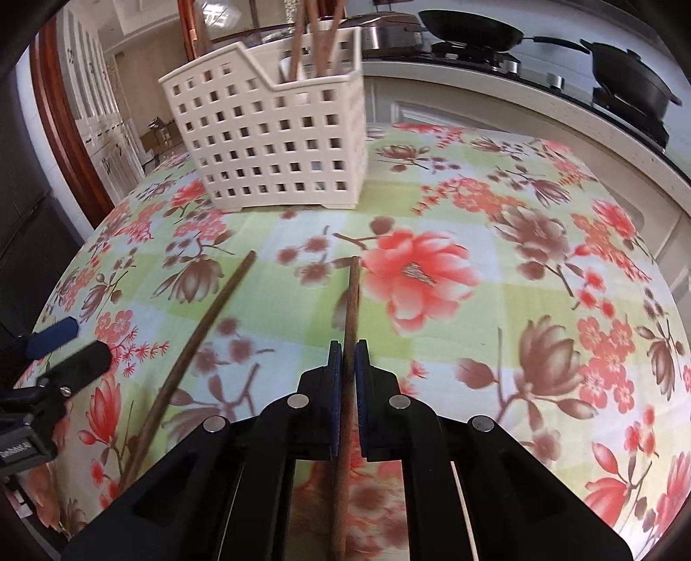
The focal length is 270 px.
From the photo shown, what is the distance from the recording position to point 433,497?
0.04 m

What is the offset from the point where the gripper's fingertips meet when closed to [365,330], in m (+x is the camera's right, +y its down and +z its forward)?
(0.008, -0.012, 0.013)

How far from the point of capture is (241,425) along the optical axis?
69 millimetres

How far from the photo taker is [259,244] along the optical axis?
0.20 m

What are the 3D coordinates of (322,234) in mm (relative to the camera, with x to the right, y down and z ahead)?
(-18, -38, 196)

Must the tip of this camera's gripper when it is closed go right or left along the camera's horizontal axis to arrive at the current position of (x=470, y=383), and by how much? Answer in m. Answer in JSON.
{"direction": "right", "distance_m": 0.060}

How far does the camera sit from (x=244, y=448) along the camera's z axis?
2.41 inches

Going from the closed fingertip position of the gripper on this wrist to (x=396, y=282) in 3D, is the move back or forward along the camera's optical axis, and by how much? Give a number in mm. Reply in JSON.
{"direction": "forward", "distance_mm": 31}

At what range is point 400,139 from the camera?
12.15 inches

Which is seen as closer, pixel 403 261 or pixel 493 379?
pixel 493 379

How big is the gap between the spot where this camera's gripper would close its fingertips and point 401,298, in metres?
0.05

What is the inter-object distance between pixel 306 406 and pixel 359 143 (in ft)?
0.62

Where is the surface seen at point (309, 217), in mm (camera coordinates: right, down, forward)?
(-31, -55, 212)

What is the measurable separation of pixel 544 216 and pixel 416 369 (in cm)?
19.3

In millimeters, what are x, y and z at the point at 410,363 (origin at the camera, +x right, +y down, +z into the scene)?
(31, 39, 127)

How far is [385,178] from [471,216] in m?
0.09

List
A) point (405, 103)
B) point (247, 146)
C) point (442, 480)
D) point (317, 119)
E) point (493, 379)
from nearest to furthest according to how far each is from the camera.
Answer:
1. point (442, 480)
2. point (493, 379)
3. point (317, 119)
4. point (247, 146)
5. point (405, 103)

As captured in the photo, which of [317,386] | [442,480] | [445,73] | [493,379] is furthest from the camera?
[445,73]

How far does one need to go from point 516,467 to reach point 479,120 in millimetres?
561

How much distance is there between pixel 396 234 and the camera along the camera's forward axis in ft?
0.62

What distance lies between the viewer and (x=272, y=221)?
8.45 inches

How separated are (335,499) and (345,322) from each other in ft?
0.31

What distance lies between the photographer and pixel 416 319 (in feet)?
0.47

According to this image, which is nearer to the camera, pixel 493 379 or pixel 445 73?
pixel 493 379

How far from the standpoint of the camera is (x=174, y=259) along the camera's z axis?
0.667 ft

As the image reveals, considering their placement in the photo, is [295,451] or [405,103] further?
[405,103]

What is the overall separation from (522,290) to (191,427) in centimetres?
21.3
